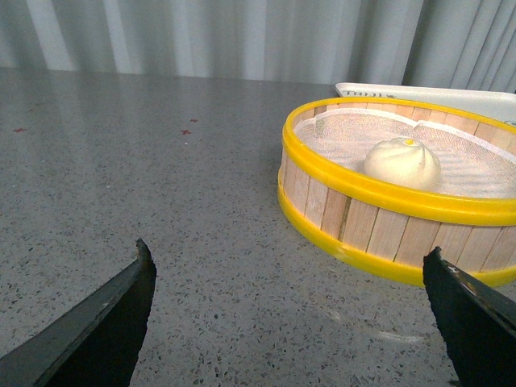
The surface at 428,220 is 2 inches above the table.
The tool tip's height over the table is 3 inches.
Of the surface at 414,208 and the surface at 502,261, the surface at 414,208 is higher.
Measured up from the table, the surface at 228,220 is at 0 inches.
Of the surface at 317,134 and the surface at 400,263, the surface at 400,263 is lower.
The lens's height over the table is 6 inches.
